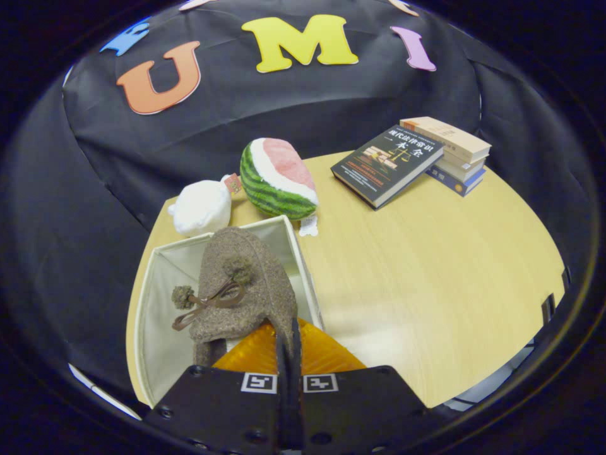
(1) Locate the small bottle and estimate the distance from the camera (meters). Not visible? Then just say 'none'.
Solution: none
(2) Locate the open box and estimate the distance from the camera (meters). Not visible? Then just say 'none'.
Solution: (155,303), 0.190 m
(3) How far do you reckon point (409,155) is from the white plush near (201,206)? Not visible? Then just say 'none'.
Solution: 0.495 m
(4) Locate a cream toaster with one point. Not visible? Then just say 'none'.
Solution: none
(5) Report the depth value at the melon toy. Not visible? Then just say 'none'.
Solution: 0.369 m
